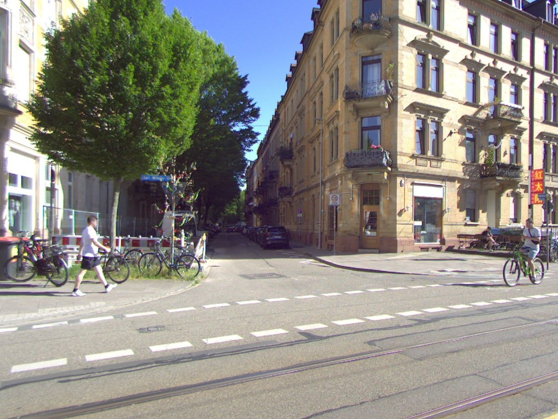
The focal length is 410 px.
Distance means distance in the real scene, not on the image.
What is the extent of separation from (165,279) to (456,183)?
2028 cm

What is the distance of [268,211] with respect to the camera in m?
62.8

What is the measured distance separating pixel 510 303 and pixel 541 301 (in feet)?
2.47

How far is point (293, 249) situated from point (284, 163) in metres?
25.0

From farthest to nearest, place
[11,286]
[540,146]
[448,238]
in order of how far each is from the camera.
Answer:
1. [540,146]
2. [448,238]
3. [11,286]

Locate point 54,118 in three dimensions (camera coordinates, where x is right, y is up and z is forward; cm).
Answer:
(-603, 235, 1115)

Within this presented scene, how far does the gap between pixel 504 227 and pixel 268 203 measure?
3961 cm

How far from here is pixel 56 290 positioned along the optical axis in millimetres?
8608

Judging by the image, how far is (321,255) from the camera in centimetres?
1926

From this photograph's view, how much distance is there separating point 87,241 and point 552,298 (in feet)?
32.4

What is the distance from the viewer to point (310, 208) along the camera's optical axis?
33132mm

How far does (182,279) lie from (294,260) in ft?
19.1

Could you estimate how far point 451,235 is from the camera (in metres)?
24.2

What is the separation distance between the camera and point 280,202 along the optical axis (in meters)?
48.7

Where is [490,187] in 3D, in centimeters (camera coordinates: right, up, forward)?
(1439, 145, 2743)

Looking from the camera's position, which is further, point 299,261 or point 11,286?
point 299,261

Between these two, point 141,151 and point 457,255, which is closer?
point 141,151

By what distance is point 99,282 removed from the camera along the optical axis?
9.51 metres

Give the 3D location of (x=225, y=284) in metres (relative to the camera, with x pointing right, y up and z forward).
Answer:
(-1.22, -1.68, 9.44)

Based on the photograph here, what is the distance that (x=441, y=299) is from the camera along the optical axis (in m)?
7.67

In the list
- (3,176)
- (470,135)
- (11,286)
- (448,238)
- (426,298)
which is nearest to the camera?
(426,298)

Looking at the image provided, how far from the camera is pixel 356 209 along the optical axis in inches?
909

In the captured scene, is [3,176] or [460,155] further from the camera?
[460,155]
